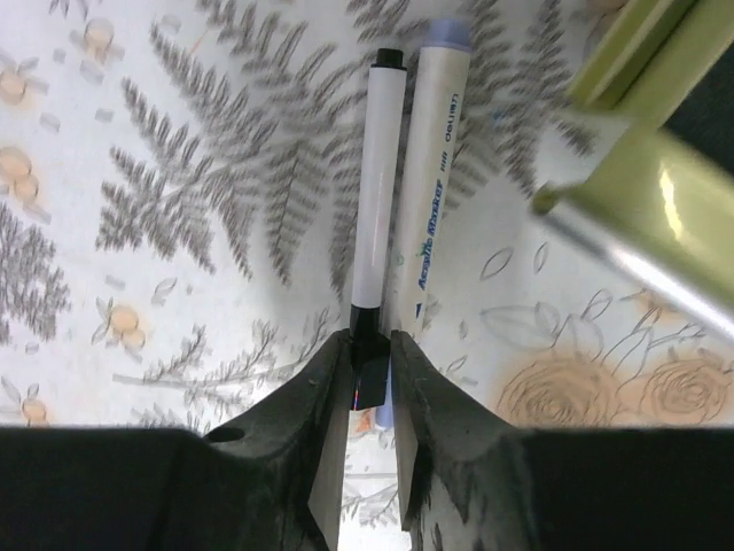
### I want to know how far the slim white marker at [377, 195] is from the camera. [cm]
Depth: 14.3 centimetres.

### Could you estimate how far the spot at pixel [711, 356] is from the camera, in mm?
Looks like 155 millimetres.

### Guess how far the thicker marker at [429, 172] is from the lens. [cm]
I'd say 13.8 centimetres.

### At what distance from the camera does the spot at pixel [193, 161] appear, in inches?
That's 6.0 inches.

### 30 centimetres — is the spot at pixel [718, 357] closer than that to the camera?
Yes.

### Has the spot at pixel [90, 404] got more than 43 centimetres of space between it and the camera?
No.

